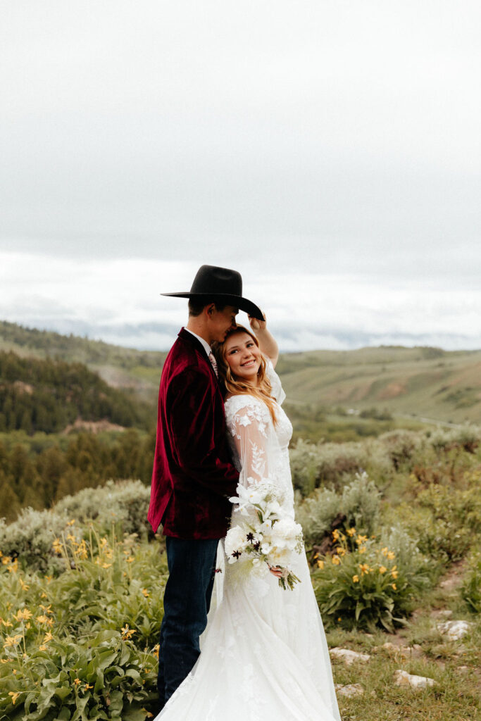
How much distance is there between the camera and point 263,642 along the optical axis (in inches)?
122

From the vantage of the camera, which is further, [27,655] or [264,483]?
[27,655]

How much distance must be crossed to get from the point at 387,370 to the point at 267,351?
44.8 meters

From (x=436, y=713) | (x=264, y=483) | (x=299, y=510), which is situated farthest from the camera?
(x=299, y=510)

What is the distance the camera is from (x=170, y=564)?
3.08 m

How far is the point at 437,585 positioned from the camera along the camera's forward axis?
5.88 metres

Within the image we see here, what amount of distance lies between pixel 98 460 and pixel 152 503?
10170 millimetres

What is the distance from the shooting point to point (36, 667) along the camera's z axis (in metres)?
3.40

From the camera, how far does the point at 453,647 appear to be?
14.9 feet

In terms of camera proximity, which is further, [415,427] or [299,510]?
[415,427]

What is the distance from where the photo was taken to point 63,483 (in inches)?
443

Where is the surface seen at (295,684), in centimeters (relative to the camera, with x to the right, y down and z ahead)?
(28, 167, 304)

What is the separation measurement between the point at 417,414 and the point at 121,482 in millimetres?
25937

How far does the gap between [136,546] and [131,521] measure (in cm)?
151

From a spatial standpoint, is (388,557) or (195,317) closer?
(195,317)

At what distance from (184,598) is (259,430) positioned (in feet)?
3.08

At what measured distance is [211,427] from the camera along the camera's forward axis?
294cm

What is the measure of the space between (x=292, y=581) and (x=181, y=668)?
2.59ft

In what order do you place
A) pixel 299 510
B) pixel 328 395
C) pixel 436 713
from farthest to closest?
1. pixel 328 395
2. pixel 299 510
3. pixel 436 713

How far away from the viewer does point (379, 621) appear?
5176 millimetres

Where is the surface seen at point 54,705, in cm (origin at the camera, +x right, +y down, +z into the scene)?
(-99, 184, 315)

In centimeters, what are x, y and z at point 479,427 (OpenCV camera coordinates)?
(485, 135, 1198)

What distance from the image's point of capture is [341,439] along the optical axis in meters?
15.2
